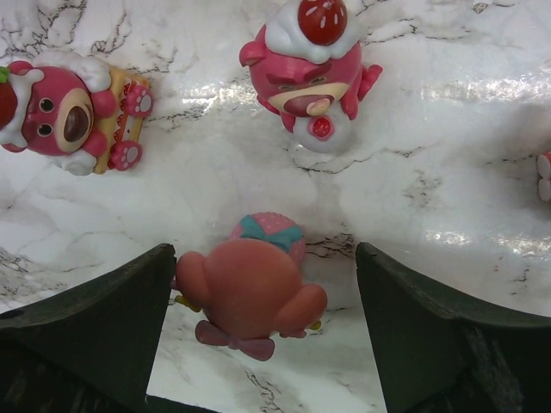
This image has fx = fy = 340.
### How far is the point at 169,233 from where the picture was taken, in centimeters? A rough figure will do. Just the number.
18

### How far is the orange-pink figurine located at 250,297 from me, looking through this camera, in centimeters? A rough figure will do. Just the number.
12

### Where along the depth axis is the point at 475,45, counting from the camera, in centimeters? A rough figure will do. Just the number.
13

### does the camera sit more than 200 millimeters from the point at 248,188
no

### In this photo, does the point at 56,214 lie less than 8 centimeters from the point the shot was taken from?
no

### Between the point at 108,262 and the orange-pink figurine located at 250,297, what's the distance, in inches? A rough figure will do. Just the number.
5

